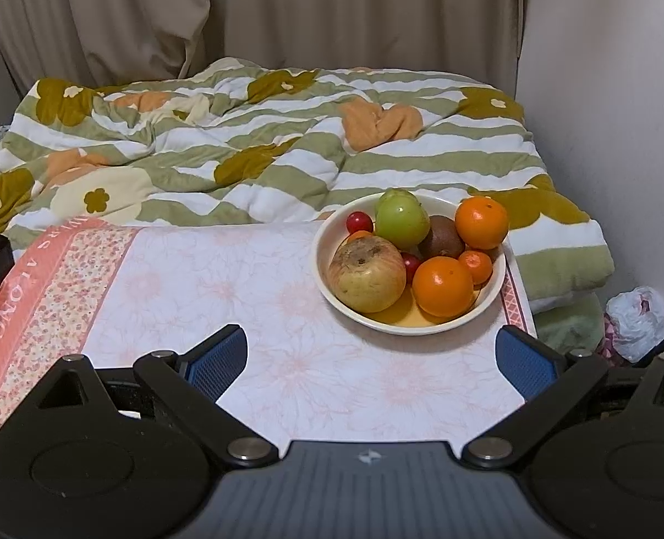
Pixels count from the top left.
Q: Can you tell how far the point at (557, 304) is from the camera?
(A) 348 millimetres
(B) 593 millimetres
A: B
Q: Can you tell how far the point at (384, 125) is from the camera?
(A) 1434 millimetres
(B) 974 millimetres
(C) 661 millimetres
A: B
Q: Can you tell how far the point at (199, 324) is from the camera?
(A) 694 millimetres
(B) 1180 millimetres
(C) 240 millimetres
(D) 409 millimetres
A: D
